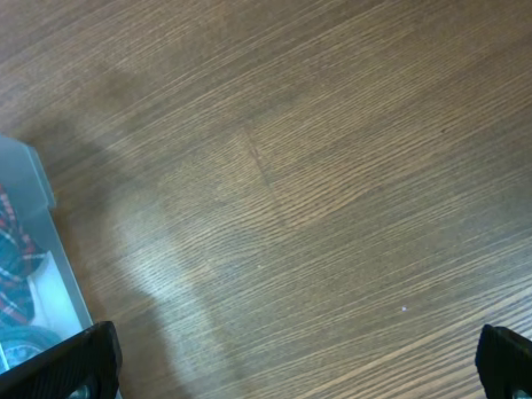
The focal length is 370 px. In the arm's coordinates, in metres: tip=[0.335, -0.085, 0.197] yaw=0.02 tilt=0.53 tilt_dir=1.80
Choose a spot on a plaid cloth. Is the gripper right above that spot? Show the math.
Plaid cloth: pixel (6, 256)
Going straight down, the gripper lands at: (339, 270)
Error right in the picture ≈ -0.250 m
Error up in the picture ≈ 0.010 m
Picture right, in the arm's axes = (cos(yaw), sin(yaw)) = (cos(0.02), sin(0.02)) = (1.000, 0.020)
Picture up, in the arm's axes = (-sin(yaw), cos(yaw)) = (-0.020, 1.000)
Move = error right × picture right + error up × picture up = -0.250 × (1.000, 0.020) + 0.010 × (-0.020, 1.000) = (-0.250, 0.005) m
Goal = tip + move = (0.335, -0.085) + (-0.250, 0.005) = (0.085, -0.080) m
Length of the move = √((-0.250)² + 0.005²) = 0.250 m
Lined up (within 0.02 m)? 0.250 ≥ 0.02, so no
